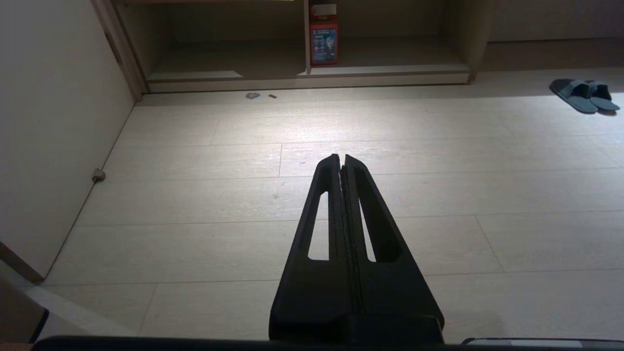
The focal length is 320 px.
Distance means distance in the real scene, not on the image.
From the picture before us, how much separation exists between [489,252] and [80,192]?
50.47 inches

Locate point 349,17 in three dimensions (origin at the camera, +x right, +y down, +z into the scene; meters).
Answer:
(0.201, -0.921, 1.807)

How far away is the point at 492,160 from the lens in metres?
1.15

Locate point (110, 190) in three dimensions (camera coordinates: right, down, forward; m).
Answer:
(-0.703, 0.042, 1.089)

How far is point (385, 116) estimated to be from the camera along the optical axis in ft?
4.51

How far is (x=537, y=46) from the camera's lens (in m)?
1.88

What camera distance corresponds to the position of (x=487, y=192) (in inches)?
40.78

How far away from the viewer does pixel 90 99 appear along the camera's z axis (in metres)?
1.15

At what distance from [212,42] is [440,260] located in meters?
1.70

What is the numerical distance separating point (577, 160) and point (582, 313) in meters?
0.64

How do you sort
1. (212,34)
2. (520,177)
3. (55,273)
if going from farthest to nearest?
(212,34), (520,177), (55,273)

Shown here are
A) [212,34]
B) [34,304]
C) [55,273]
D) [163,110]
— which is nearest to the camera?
[34,304]

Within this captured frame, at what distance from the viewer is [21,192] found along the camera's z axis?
2.713 feet

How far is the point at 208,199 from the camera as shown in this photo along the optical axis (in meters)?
1.04

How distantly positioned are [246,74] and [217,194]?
2.471ft

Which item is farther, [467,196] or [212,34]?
[212,34]

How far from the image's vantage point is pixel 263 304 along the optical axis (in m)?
0.78

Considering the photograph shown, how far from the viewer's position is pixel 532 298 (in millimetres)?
772

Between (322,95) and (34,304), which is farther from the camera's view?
(322,95)

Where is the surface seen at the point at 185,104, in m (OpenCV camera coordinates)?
(-0.598, -0.346, 1.478)

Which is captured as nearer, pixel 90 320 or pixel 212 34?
pixel 90 320

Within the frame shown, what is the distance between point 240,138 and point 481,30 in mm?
1172

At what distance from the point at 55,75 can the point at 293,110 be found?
0.85m
